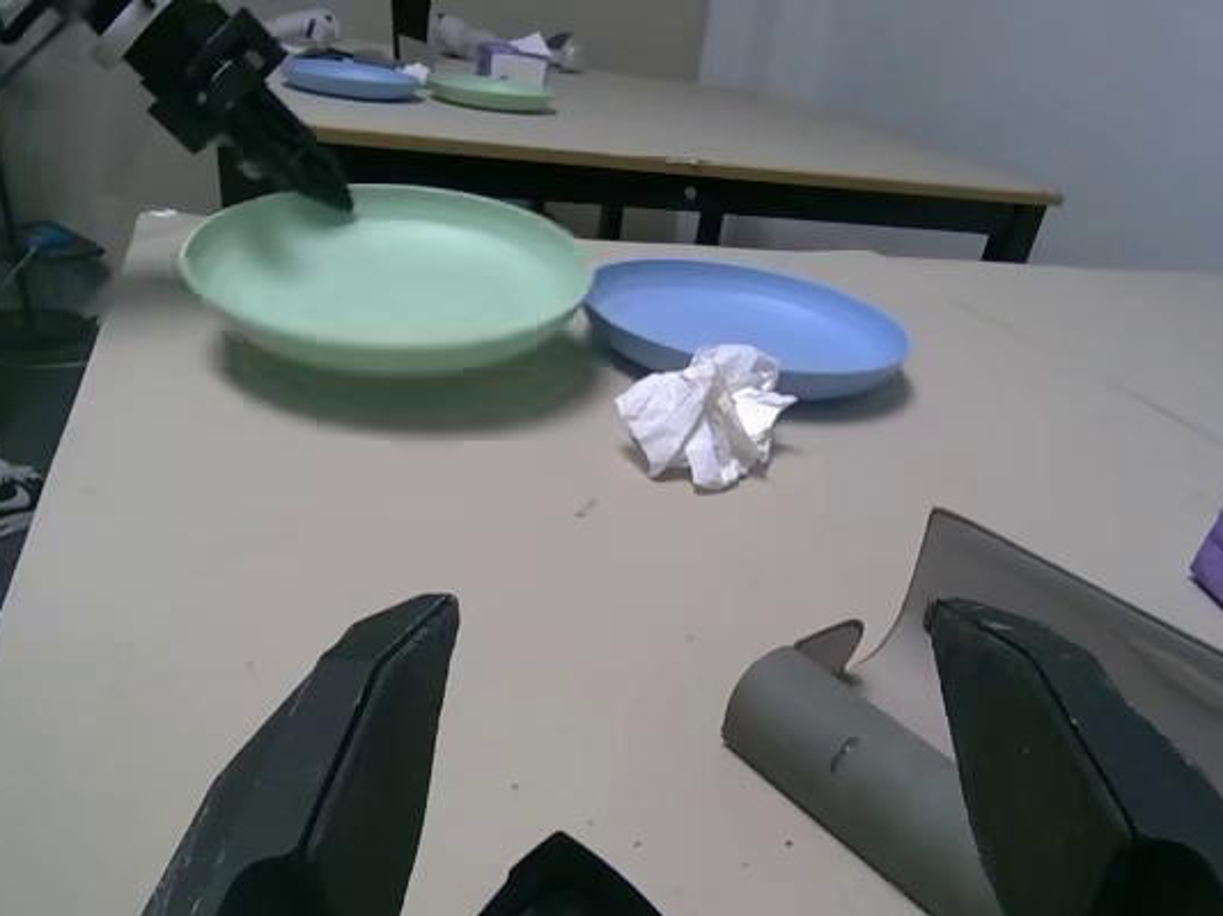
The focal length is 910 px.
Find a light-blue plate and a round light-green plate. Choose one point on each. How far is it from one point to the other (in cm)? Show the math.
Light-blue plate: at (652, 308), depth: about 54.5 cm
Round light-green plate: at (430, 281), depth: about 49.4 cm
Offset across the image: about 12.5 cm
Depth offset = 54.5 - 49.4 = 5.1 cm
Distance = sqrt(offset across the image^2 + depth offset^2) = sqrt(12.5^2 + 5.1^2) = 13.5 cm
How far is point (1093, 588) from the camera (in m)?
0.24
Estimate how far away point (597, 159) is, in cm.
103.5
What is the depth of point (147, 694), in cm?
22.7
